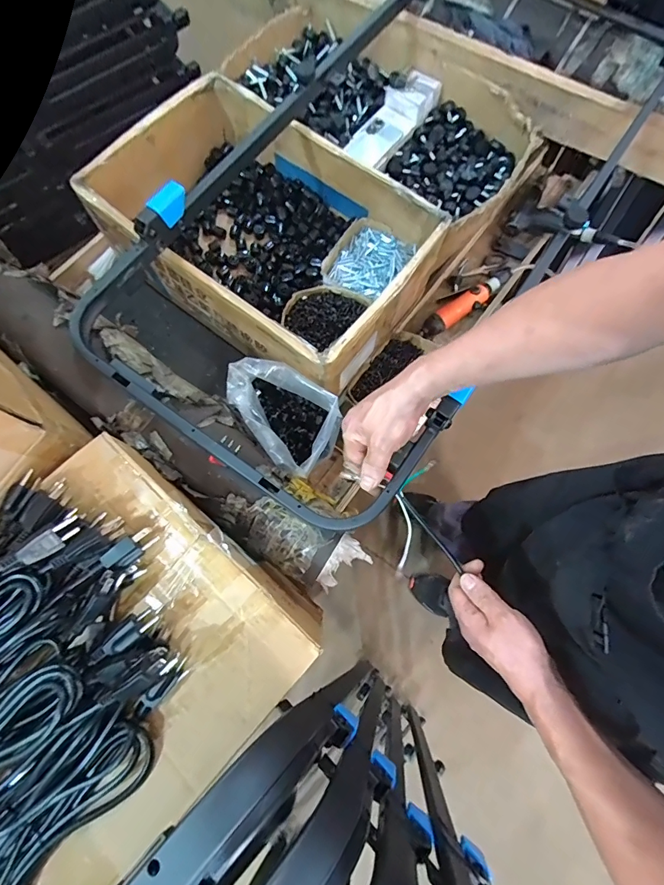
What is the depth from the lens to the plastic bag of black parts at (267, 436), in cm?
65.6
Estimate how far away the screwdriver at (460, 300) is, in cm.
85.9
